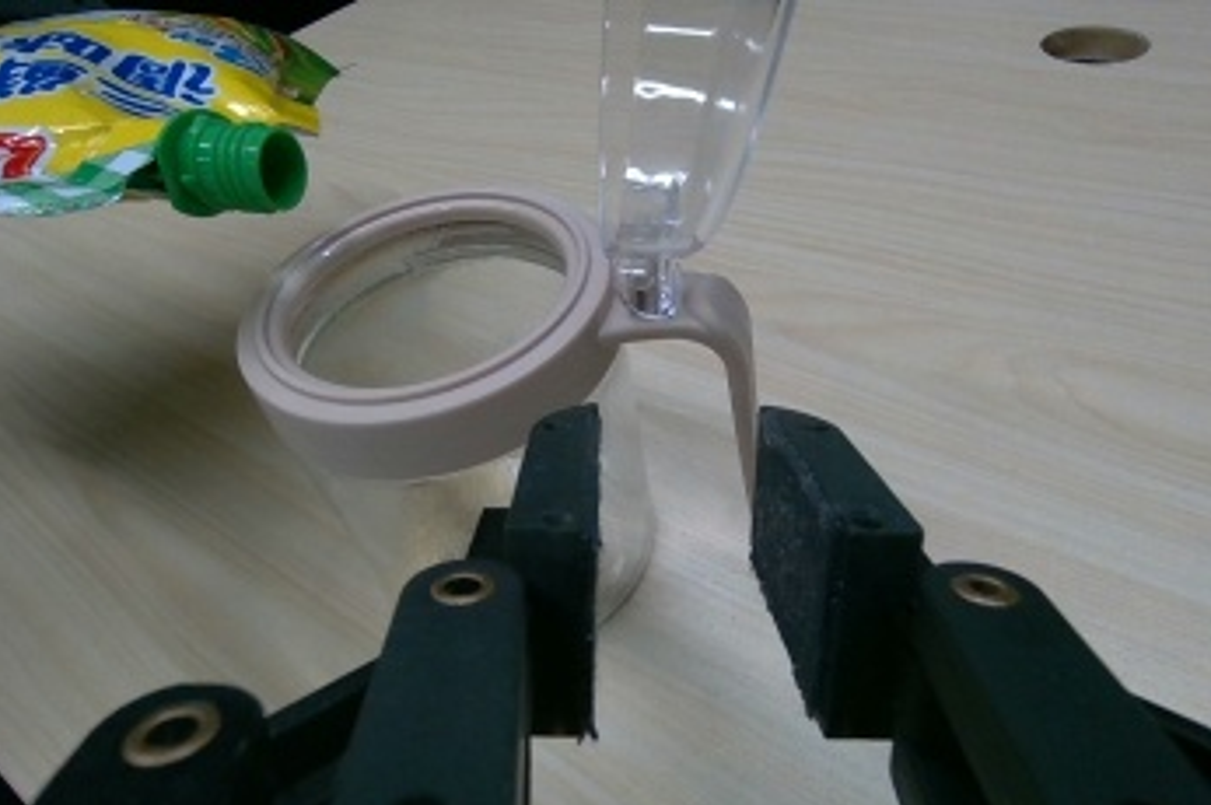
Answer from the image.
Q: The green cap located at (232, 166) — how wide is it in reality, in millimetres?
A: Best guess: 16 millimetres.
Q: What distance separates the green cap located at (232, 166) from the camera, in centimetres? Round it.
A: It's roughly 15 centimetres from the lens.
